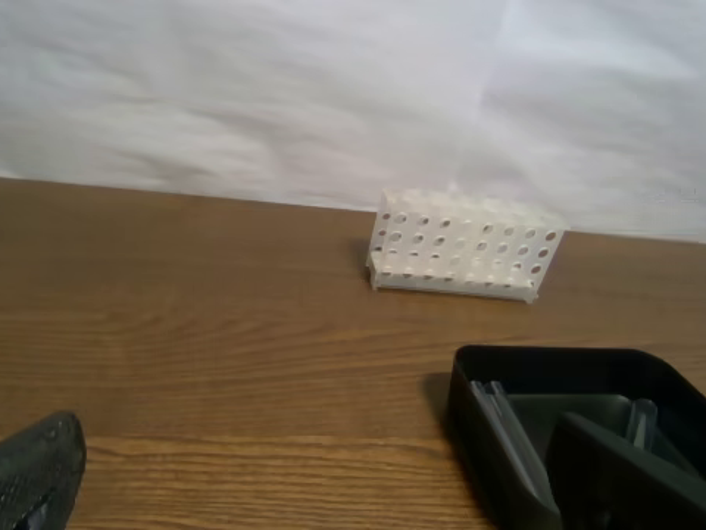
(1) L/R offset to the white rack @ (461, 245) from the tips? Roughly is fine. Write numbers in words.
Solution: Right five inches
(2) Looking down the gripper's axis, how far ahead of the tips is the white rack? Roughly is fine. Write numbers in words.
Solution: Fifteen inches
